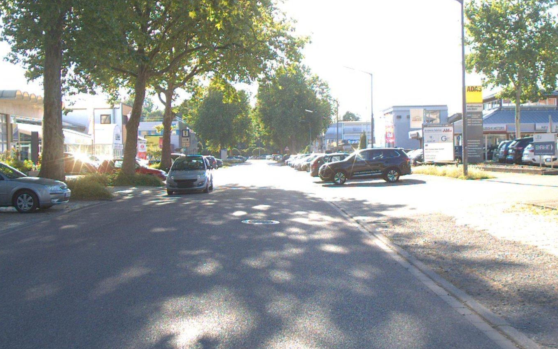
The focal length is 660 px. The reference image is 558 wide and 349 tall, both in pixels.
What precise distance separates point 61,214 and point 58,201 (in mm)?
838

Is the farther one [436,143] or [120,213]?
[436,143]

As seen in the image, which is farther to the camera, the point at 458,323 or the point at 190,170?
the point at 190,170

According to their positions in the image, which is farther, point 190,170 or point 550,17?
point 550,17

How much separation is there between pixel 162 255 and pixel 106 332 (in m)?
4.47

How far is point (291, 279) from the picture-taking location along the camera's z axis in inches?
334

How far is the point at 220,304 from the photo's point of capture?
7.10m

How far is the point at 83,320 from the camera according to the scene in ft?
20.9

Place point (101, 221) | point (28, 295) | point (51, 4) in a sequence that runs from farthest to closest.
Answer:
point (51, 4)
point (101, 221)
point (28, 295)

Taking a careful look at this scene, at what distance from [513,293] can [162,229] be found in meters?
8.04

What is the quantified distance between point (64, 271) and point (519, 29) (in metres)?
39.3

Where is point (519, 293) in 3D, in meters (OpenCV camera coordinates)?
(2.67, 1.26, 7.41)

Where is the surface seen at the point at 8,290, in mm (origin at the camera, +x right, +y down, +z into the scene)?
(-3289, 1336, 8143)

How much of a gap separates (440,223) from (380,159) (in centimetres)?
1950

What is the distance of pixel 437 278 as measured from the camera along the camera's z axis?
8580 mm

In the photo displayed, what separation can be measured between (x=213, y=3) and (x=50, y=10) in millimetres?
5232

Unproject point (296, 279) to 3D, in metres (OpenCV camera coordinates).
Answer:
(0.23, 1.26, 8.44)

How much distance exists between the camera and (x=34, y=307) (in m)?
7.16

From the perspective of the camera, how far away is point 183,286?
8005 mm

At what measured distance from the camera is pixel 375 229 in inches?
538

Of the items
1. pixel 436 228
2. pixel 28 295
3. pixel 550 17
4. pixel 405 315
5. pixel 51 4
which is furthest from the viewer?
pixel 550 17

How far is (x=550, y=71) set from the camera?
140ft

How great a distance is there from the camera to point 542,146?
3238cm
